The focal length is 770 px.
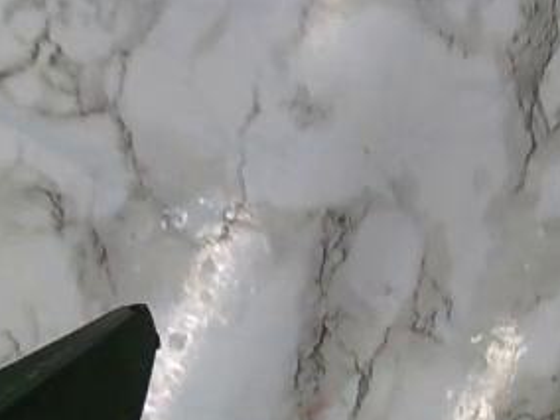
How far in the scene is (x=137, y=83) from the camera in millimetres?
282

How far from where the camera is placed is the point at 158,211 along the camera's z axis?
28.2 cm

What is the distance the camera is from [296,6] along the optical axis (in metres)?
0.276

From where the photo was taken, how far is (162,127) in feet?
0.923

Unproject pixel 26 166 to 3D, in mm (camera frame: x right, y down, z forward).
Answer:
(-87, -15, 286)

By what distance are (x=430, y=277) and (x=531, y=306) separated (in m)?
0.038

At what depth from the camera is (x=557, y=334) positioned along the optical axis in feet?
0.875

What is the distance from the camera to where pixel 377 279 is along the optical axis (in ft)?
0.897

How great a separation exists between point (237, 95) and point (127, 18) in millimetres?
47

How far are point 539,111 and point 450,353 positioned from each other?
9.3 centimetres

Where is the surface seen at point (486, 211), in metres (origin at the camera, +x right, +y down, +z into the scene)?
(0.074, 0.001, 0.269)

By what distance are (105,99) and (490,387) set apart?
17.0 centimetres

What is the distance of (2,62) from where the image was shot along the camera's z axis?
0.941 ft

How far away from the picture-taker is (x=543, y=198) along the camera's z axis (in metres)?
0.267

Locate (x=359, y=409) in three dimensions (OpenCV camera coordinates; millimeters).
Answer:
(29, 71, 274)

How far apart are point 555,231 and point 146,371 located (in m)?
0.170

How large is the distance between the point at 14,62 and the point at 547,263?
7.91 inches

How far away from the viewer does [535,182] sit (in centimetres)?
26.7
